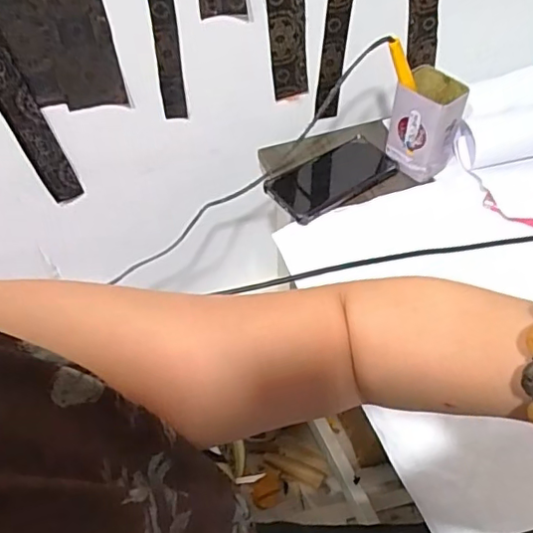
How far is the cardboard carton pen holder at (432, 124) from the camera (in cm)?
70.2
